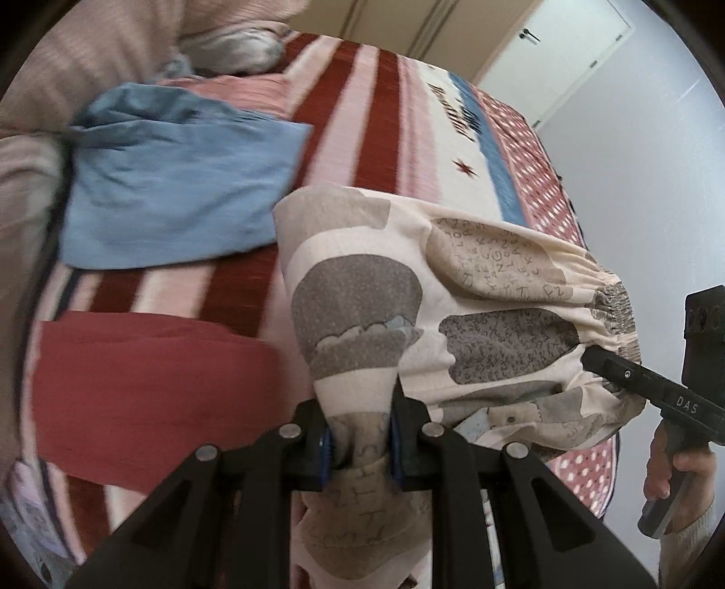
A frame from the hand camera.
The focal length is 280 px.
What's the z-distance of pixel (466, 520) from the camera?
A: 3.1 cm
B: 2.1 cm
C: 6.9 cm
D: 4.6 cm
D

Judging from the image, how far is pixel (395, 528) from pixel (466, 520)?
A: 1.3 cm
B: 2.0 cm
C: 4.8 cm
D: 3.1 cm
C

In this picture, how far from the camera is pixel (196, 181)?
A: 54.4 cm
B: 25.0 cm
B

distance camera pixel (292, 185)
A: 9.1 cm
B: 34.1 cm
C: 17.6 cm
B

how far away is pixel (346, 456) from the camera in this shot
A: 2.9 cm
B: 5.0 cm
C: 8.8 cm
C

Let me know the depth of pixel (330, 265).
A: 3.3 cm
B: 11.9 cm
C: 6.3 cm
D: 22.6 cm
B

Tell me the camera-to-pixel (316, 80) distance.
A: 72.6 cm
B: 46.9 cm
B

